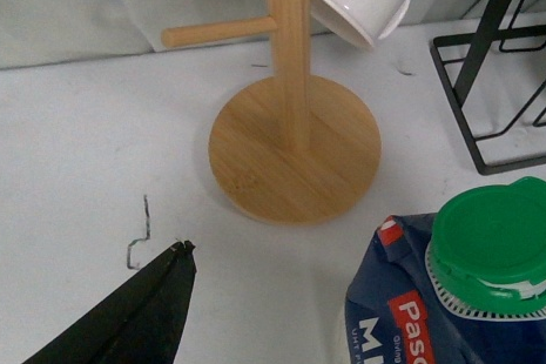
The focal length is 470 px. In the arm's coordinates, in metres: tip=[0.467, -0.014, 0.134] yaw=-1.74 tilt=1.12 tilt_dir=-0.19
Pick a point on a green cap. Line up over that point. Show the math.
Green cap: pixel (497, 235)
Spot straight below the gripper: (342, 340)
Error right in the picture ~ 0.030 m
Error up in the picture ~ 0.005 m
Picture right, in the arm's axes = (cos(yaw), sin(yaw)) = (cos(-1.74), sin(-1.74)) = (-0.168, -0.986)
Picture up, in the arm's axes = (-sin(yaw), cos(yaw)) = (0.986, -0.168)
Move = error right * picture right + error up * picture up = 0.030 * (-0.168, -0.986) + 0.005 * (0.986, -0.168) = (0.000, -0.030) m
Target = tip + move = (0.467, -0.014) + (0.000, -0.030) = (0.467, -0.044) m
Length of the move = sqrt(0.000**2 + (-0.030)**2) = 0.030 m
Lined up already (within 0.02 m)? 0.030 >= 0.02, so no
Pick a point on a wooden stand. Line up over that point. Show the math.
Wooden stand: pixel (294, 141)
Spot straight below the gripper: (342, 340)
Error right in the picture ~ -0.027 m
Error up in the picture ~ 0.145 m
Picture right, in the arm's axes = (cos(yaw), sin(yaw)) = (cos(-1.74), sin(-1.74)) = (-0.168, -0.986)
Picture up, in the arm's axes = (-sin(yaw), cos(yaw)) = (0.986, -0.168)
Move = error right * picture right + error up * picture up = -0.027 * (-0.168, -0.986) + 0.145 * (0.986, -0.168) = (0.148, 0.002) m
Target = tip + move = (0.467, -0.014) + (0.148, 0.002) = (0.615, -0.012) m
Length of the move = sqrt(0.148**2 + 0.002**2) = 0.148 m
Lined up already (within 0.02 m)? 0.148 >= 0.02, so no
